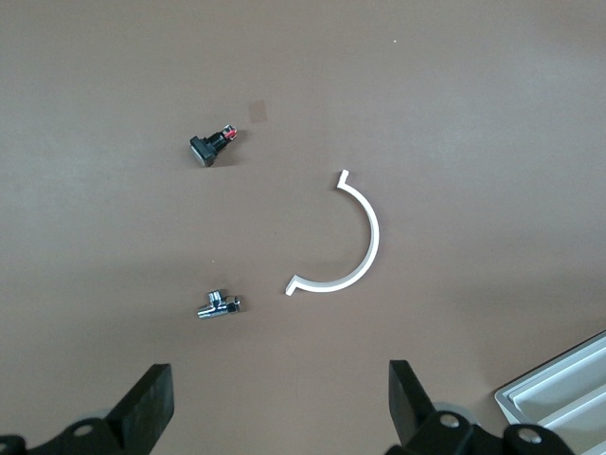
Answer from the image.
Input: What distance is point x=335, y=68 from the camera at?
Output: 20.2in
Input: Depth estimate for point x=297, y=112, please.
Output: 20.4in
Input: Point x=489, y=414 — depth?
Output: 22.4in
